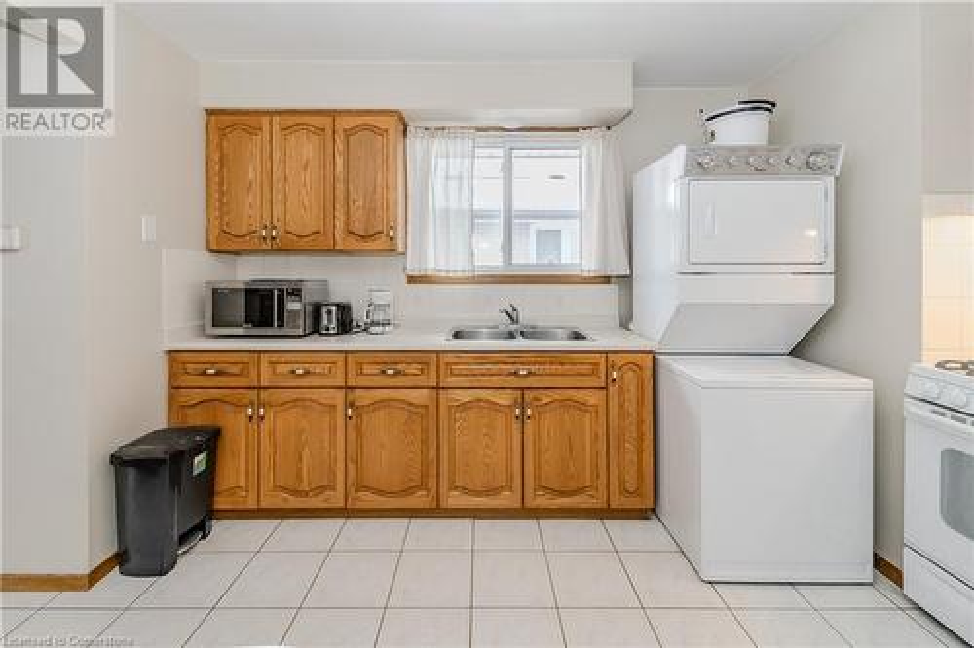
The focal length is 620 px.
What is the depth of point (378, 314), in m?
3.592
